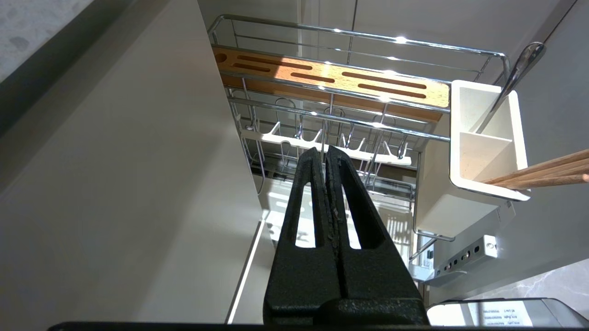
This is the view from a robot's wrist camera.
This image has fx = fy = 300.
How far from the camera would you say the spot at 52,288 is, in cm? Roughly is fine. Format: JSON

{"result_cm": 12}

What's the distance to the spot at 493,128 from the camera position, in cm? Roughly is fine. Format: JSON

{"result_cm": 39}

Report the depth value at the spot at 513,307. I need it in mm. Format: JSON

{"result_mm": 501}

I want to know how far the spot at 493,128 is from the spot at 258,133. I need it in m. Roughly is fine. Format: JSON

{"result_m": 0.34}

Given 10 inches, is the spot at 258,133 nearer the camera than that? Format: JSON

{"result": false}

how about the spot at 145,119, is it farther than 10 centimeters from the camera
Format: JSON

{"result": true}

